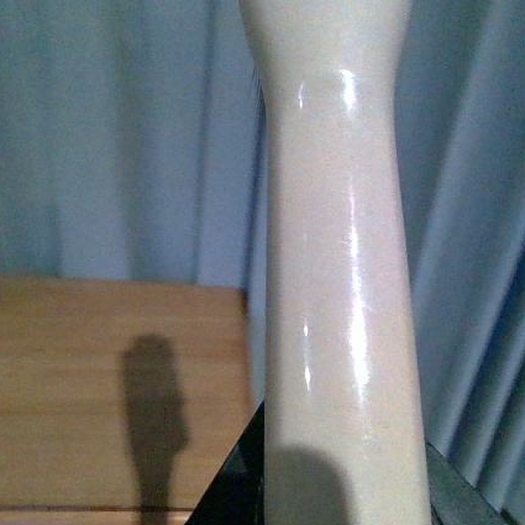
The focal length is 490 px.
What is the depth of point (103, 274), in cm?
70.3
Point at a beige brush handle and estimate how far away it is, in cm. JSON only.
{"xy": [339, 284], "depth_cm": 7.4}
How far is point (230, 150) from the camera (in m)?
0.635
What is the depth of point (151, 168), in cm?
64.3
